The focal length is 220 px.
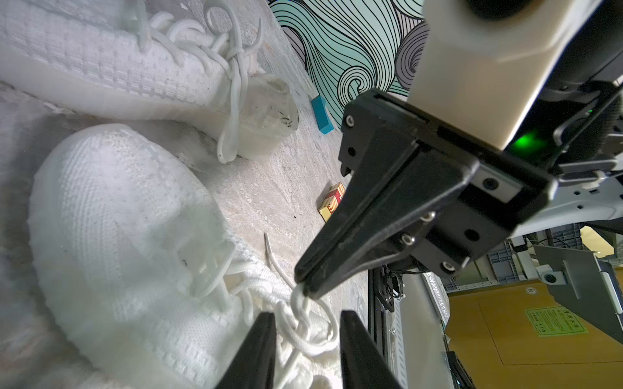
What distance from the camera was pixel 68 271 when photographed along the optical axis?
94 mm

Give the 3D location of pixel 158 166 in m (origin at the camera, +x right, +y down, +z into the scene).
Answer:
(-0.088, -0.018, 0.129)

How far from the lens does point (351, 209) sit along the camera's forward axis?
0.311ft

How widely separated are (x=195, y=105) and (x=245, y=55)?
5.5 cm

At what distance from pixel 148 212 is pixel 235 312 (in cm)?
7.0

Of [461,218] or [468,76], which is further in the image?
[461,218]

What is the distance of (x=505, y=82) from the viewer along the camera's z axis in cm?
8.5

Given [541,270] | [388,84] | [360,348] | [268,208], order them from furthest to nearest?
[541,270] → [388,84] → [268,208] → [360,348]

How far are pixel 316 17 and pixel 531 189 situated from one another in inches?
24.46

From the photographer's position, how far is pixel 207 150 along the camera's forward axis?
0.206 metres

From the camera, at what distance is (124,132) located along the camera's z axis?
0.389 feet

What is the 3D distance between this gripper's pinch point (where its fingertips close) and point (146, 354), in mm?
77

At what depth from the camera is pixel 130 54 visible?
12.4cm

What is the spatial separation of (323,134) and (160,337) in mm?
446

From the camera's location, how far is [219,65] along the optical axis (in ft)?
0.523

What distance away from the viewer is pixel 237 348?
121 mm

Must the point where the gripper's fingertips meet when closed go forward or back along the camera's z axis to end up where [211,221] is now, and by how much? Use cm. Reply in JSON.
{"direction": "forward", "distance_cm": 4.2}

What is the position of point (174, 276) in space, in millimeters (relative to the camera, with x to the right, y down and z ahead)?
(-68, 38, 112)

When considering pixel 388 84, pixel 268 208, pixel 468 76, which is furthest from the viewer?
pixel 388 84

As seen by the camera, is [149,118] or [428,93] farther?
[149,118]

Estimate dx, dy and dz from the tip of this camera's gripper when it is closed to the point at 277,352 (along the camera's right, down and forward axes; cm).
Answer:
(-1.7, 3.1, 2.8)

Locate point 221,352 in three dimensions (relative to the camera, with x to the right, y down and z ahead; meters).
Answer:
(-0.046, 0.077, 0.117)

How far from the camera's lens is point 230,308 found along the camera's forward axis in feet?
0.389

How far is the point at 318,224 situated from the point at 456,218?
21.9cm

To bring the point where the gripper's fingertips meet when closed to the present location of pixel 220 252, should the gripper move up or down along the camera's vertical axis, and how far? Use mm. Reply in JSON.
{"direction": "up", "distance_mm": 21}

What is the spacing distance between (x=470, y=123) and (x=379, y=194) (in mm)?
58

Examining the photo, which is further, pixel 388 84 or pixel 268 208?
pixel 388 84
